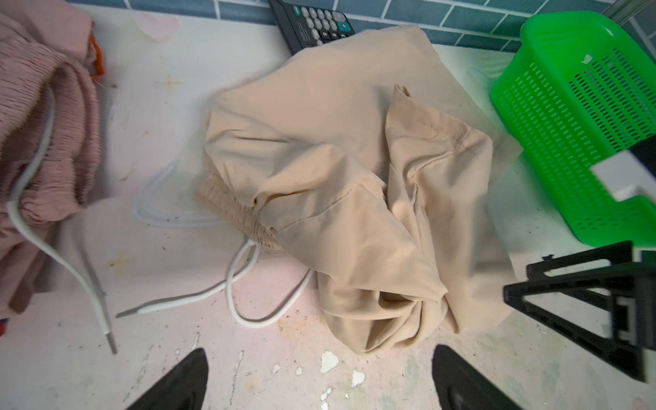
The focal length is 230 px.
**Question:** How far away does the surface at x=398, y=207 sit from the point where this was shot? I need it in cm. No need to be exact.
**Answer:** 26 centimetres

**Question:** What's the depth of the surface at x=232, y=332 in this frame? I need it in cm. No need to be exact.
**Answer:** 23 centimetres

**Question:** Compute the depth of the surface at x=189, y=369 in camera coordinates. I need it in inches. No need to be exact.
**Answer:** 3 inches

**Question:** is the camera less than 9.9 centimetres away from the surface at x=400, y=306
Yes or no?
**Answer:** no

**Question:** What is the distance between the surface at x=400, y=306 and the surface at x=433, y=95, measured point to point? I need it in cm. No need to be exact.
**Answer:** 35 centimetres

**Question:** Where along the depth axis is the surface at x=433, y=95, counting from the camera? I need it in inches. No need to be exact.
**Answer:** 16 inches

